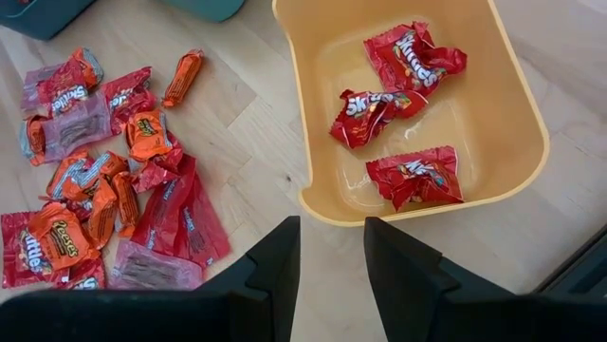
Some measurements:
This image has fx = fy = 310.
- Do you have the yellow bowl in sight?
- yes
- what depth is point x=115, y=118 at
[centimetres] Tell me briefly.
- 36.3 cm, roughly.
